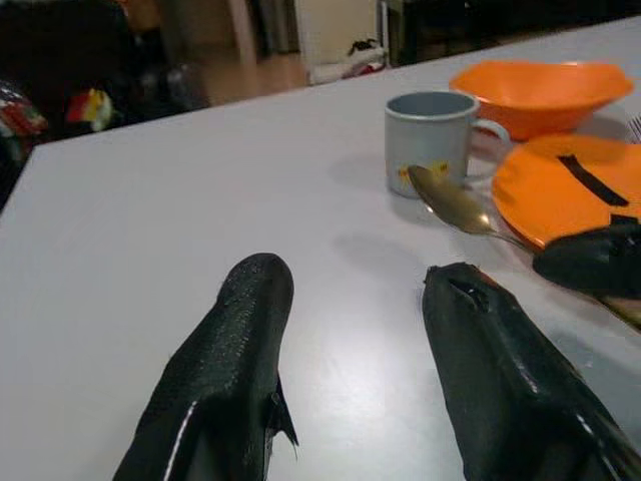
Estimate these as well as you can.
1. Say which is nearer to the lens: the spot at column 593, row 364 or the spot at column 30, row 135.
The spot at column 593, row 364.
2. Find the distance between the spot at column 22, row 414 and the camera.
23.7 cm.
3. What is the depth value of the spot at column 351, row 465?
19.7 cm.
4. For this image, determine the depth of the spot at column 142, row 279.
32.4 cm.
5. Estimate how far from the lens the spot at column 580, row 205 is.
33.2 cm.
6. If I'm looking through this camera, how far away is the spot at column 436, row 139?
33.5 cm.
